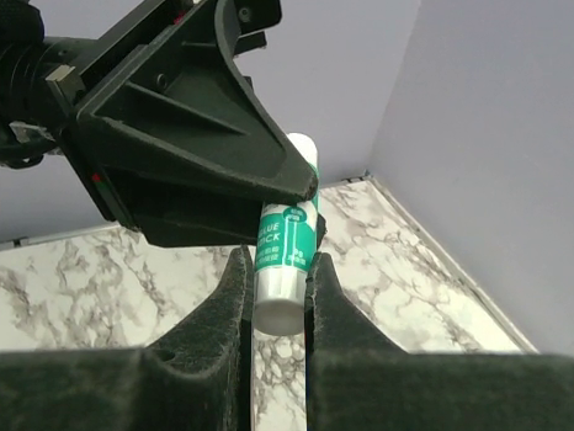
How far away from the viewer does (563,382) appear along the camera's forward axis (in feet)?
0.104

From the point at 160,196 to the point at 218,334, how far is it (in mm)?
127

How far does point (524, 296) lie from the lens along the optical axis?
2.478ft

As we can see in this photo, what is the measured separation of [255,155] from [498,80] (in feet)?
2.216

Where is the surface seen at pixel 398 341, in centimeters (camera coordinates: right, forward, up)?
(16.4, 70.8, -18.5)

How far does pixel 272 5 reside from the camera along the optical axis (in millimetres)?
267

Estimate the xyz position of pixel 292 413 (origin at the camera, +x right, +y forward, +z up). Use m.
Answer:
(0.007, 0.602, -0.244)

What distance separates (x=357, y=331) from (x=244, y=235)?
103 millimetres

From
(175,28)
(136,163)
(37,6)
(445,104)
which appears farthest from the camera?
(445,104)

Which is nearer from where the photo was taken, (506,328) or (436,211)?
(506,328)

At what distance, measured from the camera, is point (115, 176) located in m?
0.188

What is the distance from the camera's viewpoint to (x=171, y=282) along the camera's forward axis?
28.26 inches

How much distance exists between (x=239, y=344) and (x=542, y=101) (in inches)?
28.04

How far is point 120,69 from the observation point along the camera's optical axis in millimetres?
183

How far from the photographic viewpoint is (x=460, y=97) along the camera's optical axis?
789 mm

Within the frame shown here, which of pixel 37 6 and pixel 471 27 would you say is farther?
pixel 471 27

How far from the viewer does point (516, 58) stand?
683mm

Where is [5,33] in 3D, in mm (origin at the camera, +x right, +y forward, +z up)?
(-127, 220, 82)

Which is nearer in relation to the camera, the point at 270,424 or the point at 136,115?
the point at 136,115

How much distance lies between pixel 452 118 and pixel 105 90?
0.742m

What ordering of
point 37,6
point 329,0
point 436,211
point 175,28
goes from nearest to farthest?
point 175,28, point 37,6, point 329,0, point 436,211

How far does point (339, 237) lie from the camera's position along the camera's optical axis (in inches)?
33.55
